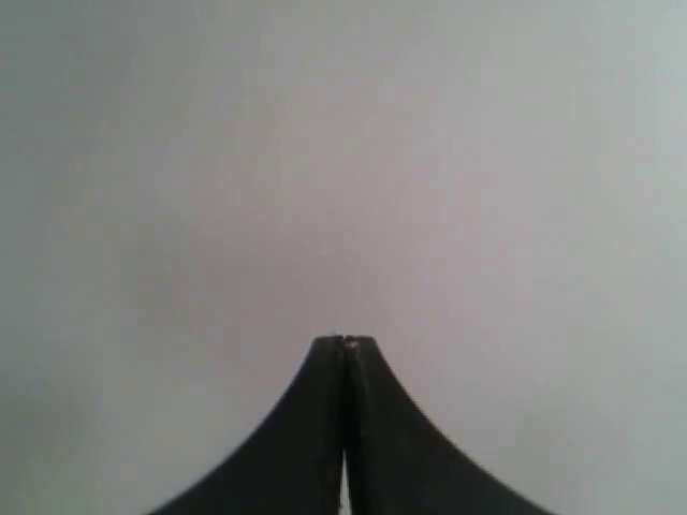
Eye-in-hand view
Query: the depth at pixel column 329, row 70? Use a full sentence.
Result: The estimated depth of pixel column 329, row 70 from the camera is 31.0cm.
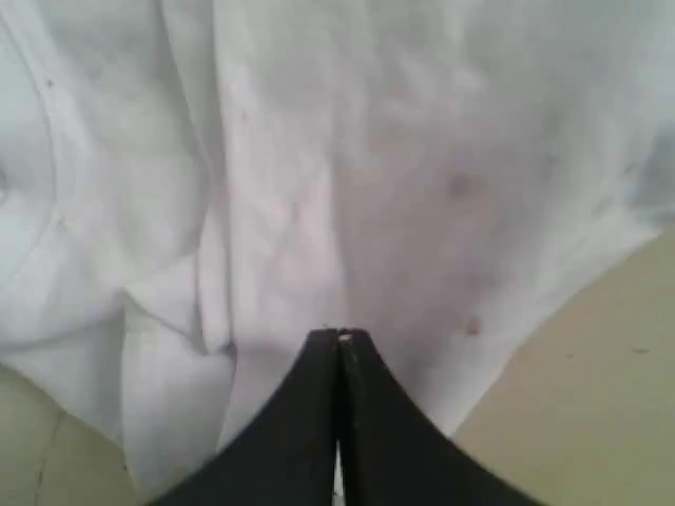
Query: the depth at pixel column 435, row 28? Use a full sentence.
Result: The estimated depth of pixel column 435, row 28 from the camera is 13.8cm.
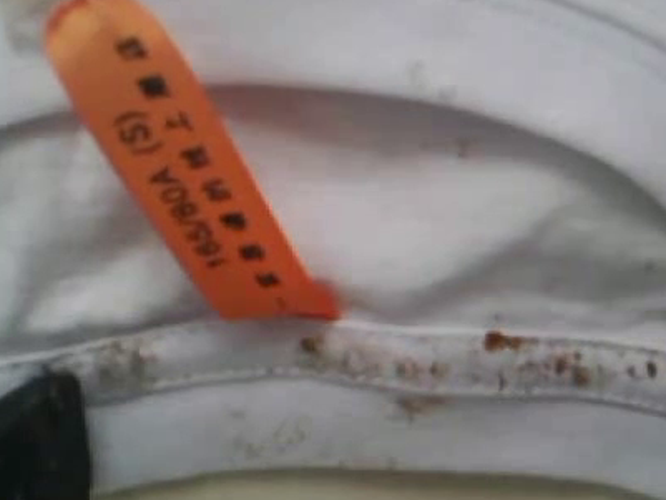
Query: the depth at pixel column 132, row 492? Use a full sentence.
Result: The estimated depth of pixel column 132, row 492 from the camera is 13.3cm.
